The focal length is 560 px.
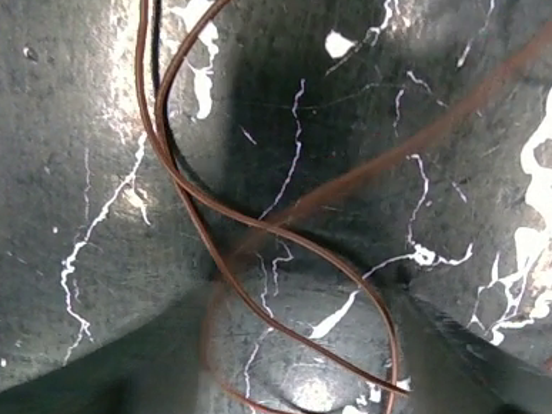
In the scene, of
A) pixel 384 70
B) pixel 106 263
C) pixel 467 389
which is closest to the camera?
pixel 467 389

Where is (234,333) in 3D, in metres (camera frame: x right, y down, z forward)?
(-0.011, 0.036, 0.157)

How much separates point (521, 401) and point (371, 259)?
0.078 meters

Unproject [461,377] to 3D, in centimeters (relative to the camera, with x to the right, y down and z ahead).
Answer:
(3.0, 2.8, 8.7)

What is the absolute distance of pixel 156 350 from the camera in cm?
9.8

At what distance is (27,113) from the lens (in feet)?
0.448

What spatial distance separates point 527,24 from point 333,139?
5.0 cm

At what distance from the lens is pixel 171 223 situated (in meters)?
0.145

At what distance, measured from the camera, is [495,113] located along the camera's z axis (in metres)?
0.128

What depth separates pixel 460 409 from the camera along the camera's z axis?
0.287 feet

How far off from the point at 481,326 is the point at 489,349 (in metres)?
0.056

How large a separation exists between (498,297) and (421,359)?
0.044m

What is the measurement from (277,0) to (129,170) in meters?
0.054

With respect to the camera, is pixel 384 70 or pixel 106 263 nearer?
pixel 384 70

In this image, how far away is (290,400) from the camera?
0.165 meters

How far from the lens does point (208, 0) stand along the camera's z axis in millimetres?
124

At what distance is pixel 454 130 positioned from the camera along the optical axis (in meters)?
0.130

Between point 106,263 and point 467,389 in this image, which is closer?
point 467,389

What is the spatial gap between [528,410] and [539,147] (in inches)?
3.31

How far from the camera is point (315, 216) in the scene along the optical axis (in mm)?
141

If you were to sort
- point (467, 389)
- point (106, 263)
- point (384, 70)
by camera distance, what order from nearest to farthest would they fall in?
point (467, 389)
point (384, 70)
point (106, 263)

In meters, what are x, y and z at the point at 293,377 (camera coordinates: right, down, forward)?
(0.005, 0.050, 0.161)

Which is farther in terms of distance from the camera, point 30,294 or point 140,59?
point 30,294
